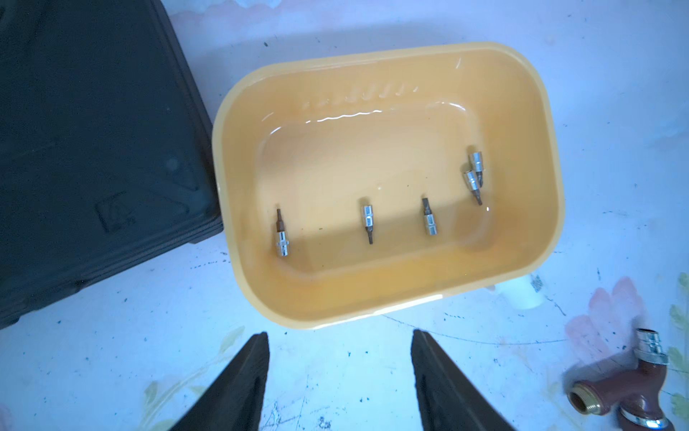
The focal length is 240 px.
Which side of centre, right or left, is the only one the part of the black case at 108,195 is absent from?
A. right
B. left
A. right
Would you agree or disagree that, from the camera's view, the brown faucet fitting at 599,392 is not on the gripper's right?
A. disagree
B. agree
A. disagree
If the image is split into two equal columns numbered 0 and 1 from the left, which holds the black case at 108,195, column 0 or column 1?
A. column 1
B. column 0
B. column 0
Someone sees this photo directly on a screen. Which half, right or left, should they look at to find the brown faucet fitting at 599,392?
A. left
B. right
B. right
